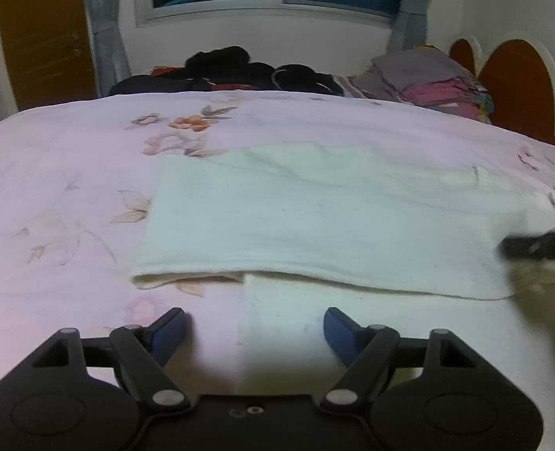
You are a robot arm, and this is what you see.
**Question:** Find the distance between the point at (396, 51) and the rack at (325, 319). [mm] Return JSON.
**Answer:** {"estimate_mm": null}

